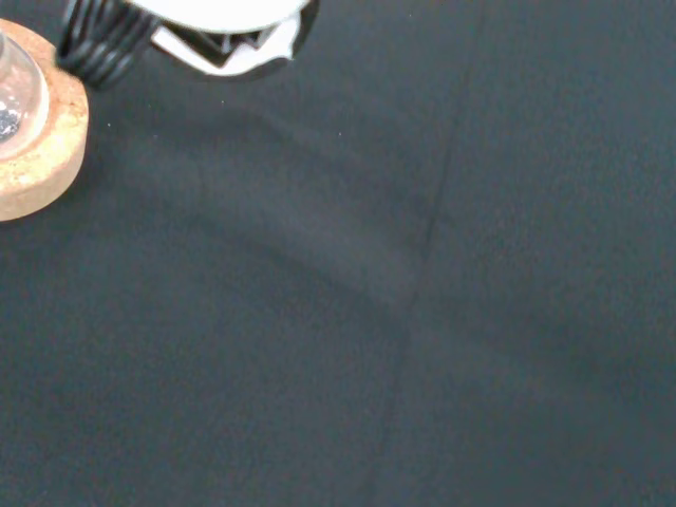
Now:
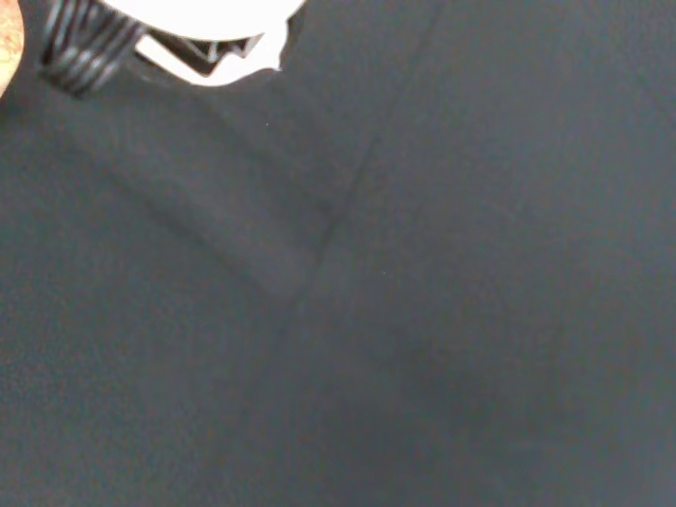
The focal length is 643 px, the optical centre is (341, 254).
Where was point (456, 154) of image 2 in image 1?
[546, 121]
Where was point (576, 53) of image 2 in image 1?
out of view
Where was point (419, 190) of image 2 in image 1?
[515, 166]
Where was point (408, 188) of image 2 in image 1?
[502, 167]
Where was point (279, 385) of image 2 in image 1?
[414, 397]
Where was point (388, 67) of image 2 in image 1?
[450, 50]
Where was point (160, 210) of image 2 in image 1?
[252, 242]
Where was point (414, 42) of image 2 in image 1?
[472, 20]
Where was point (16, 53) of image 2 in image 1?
[83, 115]
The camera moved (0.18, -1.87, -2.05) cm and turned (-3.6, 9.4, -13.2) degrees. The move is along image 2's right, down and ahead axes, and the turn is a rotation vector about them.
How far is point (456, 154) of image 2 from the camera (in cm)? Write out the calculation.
Match in image 1: (546, 121)
Lens distortion: small
With the camera's turn undone = (546, 121) rotated by (3.6, -9.4, 13.2) degrees = (466, 122)
Disparity in y = 122 − 154 = -32 px
Pixels from centre = 122 − 254 = -132 px
Depth = (focal length × move down − pixels from centre × move ahead) ÷ disparity = (643 × (-1.87) − (-132) × (-2.05)) ÷ (-32) = (-1202.41 − 270.6) ÷ (-32) = -1473.01 ÷ (-32) = 46.0 cm
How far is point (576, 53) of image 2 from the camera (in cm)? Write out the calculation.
Match in image 1: out of view, so can't triangulate
Depth ≈ 58.3 cm
